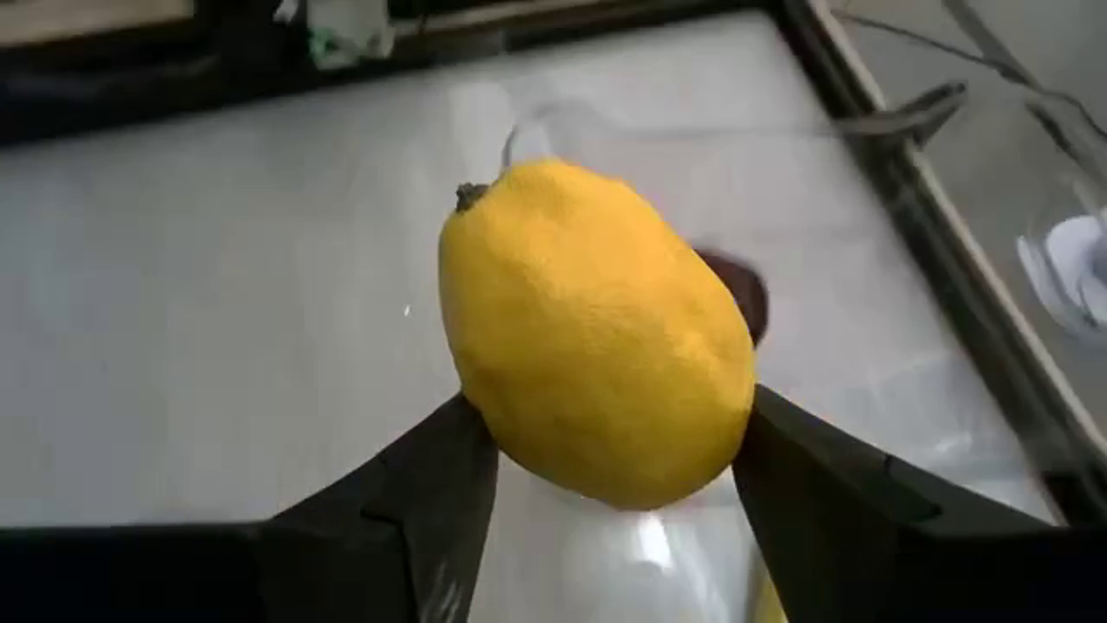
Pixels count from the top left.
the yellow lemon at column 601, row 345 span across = 4cm
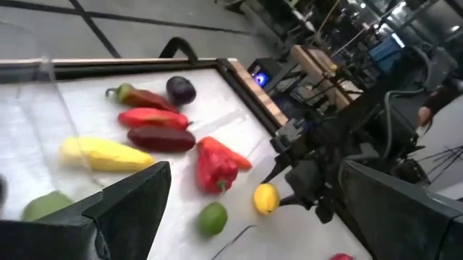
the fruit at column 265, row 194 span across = 5cm
